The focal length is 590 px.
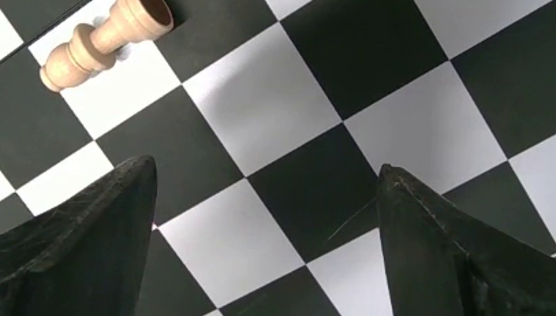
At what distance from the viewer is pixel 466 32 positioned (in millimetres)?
165

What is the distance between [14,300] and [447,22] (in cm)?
13.4

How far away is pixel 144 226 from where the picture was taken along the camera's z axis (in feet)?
0.466

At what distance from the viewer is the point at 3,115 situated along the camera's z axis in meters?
0.191

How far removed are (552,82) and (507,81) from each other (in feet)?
0.041

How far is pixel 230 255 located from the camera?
0.199 m

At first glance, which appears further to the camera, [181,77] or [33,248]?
[181,77]

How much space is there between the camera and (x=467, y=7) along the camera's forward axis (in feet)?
0.534

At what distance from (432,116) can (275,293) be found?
0.079 m

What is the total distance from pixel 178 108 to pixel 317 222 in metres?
0.057

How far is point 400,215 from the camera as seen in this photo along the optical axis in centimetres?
12.0

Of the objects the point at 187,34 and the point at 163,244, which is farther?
the point at 163,244

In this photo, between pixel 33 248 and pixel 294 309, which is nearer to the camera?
pixel 33 248

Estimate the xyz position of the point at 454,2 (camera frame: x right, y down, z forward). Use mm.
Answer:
(49, -44, 163)

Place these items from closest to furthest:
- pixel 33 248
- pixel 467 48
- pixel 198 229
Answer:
pixel 33 248
pixel 467 48
pixel 198 229

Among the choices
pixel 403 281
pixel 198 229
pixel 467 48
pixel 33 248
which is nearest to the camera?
pixel 33 248

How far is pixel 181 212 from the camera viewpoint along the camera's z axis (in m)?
0.196

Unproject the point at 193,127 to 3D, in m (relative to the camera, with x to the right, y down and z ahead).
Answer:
(-0.026, -0.010, 0.185)

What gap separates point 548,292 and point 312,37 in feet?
0.374

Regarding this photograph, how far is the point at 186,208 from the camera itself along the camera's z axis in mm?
195

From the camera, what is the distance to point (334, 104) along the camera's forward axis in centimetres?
17.7

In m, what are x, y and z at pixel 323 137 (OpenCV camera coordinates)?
(0.014, -0.006, 0.181)
